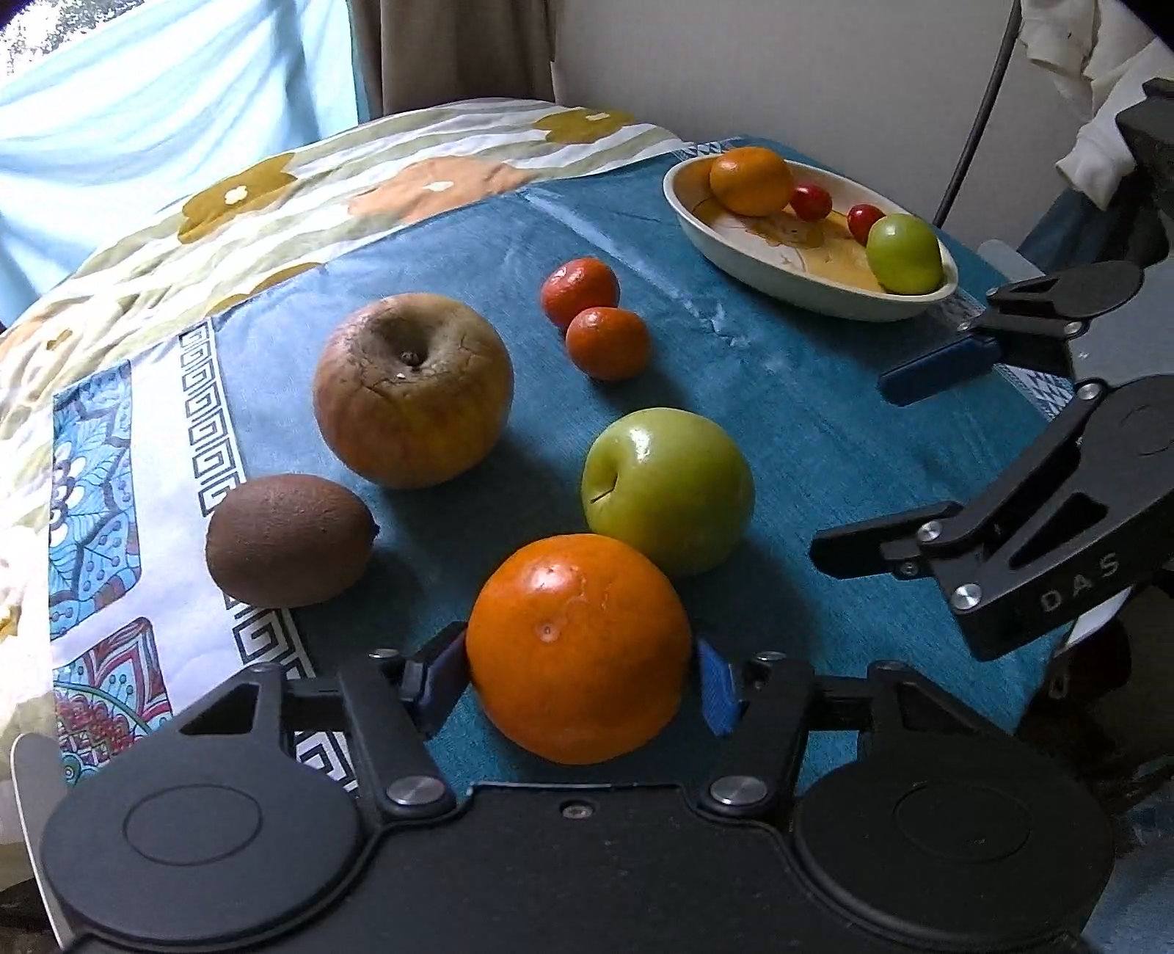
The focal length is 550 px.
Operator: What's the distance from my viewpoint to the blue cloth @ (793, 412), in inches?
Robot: 9.2 inches.
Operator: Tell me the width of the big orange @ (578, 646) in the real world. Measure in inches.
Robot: 2.2 inches.
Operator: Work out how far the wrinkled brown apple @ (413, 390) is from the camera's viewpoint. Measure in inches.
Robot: 6.4 inches.
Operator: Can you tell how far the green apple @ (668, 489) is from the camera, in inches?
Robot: 6.1 inches.
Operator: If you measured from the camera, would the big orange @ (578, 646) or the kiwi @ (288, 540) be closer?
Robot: The big orange.
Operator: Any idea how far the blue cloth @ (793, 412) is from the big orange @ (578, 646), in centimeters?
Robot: 16.8 centimeters.
